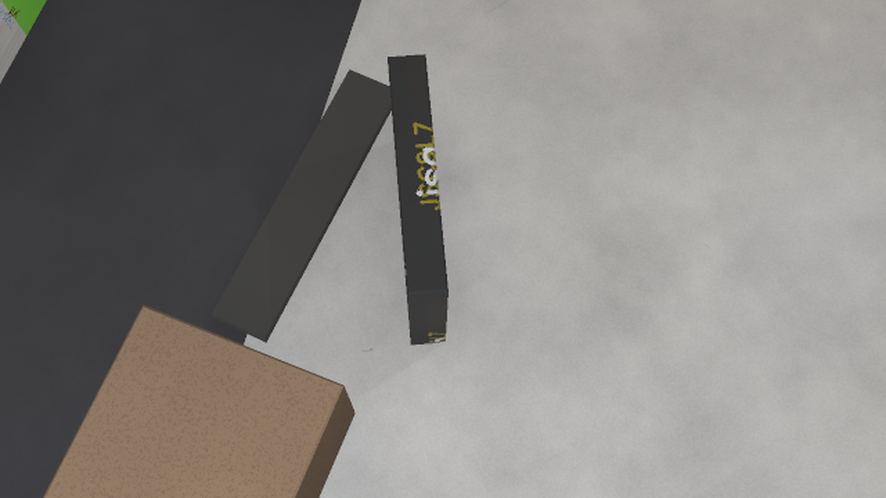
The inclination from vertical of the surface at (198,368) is 90 degrees.
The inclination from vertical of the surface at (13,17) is 0 degrees.
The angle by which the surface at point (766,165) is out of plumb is 90 degrees.
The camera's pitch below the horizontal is 71 degrees.
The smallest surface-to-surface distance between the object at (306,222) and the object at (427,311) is 0.7 cm.
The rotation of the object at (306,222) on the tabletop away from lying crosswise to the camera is 65 degrees.
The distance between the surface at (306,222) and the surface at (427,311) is 8.1 cm.
